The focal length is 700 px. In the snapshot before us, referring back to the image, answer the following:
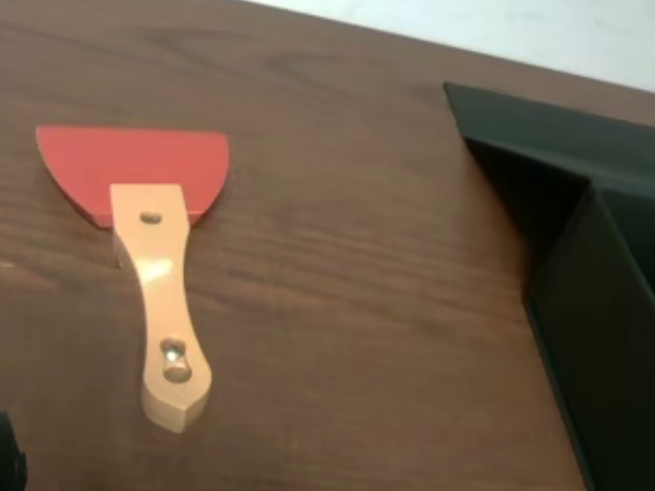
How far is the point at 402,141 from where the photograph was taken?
45.8 centimetres

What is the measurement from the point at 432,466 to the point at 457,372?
2.12 inches

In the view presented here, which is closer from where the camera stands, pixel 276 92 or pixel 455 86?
pixel 276 92

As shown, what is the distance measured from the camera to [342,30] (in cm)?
56.5

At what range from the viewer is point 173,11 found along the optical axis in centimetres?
51.9

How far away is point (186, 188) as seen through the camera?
352 millimetres

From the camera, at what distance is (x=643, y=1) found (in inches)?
22.26

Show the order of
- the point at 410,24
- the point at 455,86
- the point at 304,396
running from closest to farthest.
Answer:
1. the point at 304,396
2. the point at 455,86
3. the point at 410,24

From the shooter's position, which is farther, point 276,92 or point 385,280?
point 276,92

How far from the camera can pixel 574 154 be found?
0.496m

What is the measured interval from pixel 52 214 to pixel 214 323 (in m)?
0.098

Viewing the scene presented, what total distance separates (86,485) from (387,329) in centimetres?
14.6

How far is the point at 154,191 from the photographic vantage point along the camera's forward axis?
339 millimetres

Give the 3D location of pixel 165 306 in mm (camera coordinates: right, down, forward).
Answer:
(-66, 25, 288)

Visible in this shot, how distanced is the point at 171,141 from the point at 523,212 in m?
0.216

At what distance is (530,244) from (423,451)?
6.66 inches

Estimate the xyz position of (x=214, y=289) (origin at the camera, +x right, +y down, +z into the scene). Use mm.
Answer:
(-51, 20, 323)

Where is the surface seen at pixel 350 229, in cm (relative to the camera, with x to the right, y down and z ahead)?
(1.3, -0.9, 37.7)

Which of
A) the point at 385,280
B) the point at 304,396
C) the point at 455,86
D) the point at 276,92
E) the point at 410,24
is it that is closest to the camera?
the point at 304,396

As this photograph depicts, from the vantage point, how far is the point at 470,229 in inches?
15.83

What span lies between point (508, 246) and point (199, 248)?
0.178m

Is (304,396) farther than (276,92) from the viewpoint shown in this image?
No

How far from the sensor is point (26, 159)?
1.180 feet
